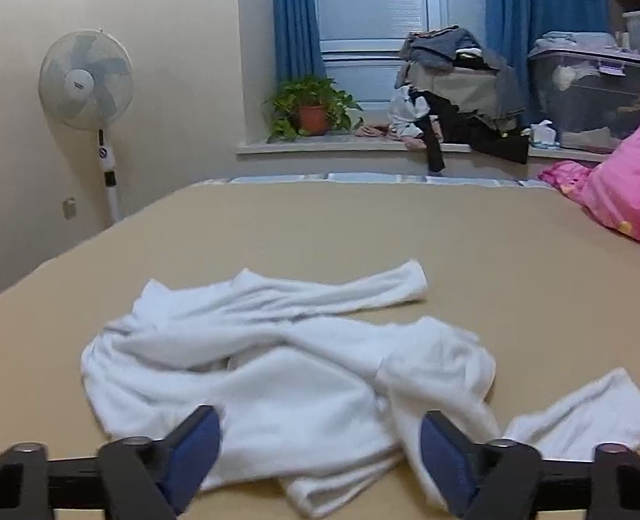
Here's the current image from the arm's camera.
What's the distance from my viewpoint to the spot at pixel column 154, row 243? 105.0 cm.
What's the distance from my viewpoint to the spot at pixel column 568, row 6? 228.4 cm.
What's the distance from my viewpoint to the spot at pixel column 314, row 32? 262.7 cm.
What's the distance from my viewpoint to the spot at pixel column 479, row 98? 219.9 cm.
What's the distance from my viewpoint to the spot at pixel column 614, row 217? 103.7 cm.
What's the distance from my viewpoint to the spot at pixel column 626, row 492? 7.2 cm.
